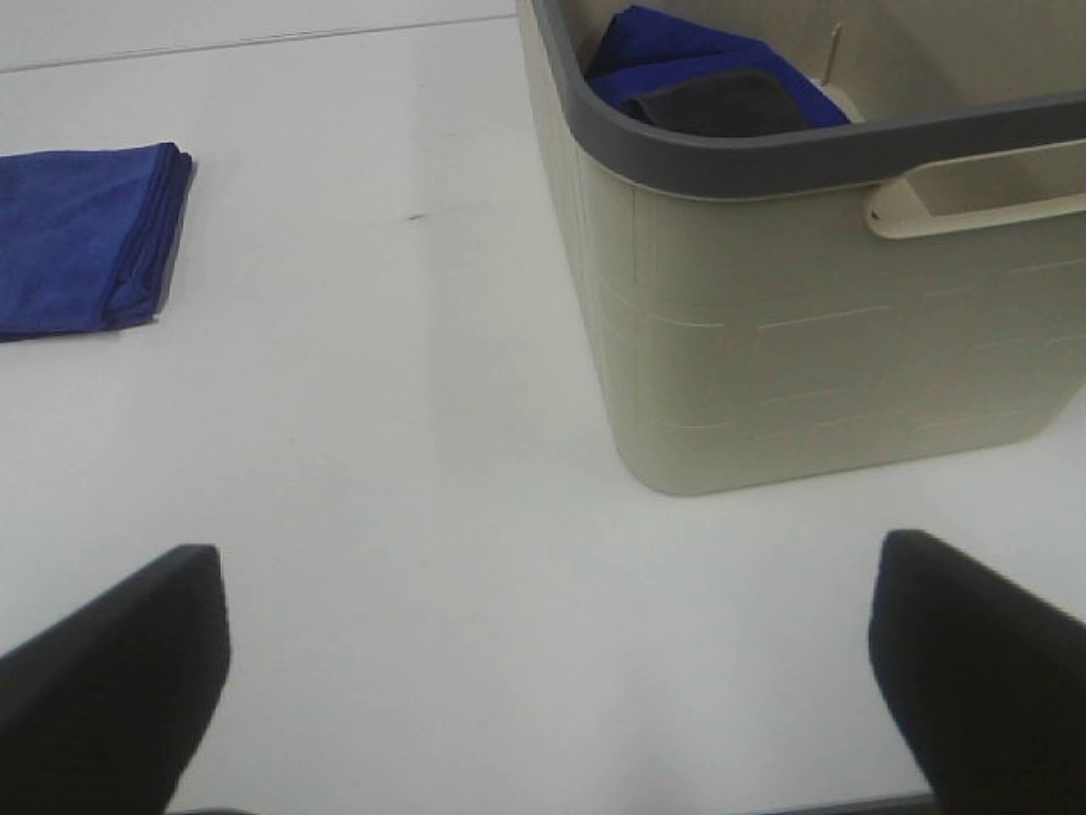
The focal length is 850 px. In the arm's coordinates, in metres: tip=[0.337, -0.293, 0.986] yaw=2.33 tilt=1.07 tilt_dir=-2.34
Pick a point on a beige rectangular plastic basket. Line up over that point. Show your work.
Beige rectangular plastic basket: at (796, 340)
Where the gripper would land: below the picture
Offset right in the picture: about 0.089 m
Offset up in the picture: about 0.158 m
Picture right, in the arm's axes = (cos(yaw), sin(yaw)) = (cos(2.33), sin(2.33)) = (-0.688, 0.725)
Picture up, in the arm's axes = (-sin(yaw), cos(yaw)) = (-0.725, -0.688)
Move = offset right * picture right + offset up * picture up = 0.089 * (-0.688, 0.725) + 0.158 * (-0.725, -0.688) = (-0.176, -0.044) m
Goal = tip + move = (0.337, -0.293) + (-0.176, -0.044) = (0.161, -0.337) m
Length of the move = sqrt((-0.176)^2 + (-0.044)^2) = 0.181 m
Lined up to begin with (within 0.02 m)? 0.181 >= 0.02, so no
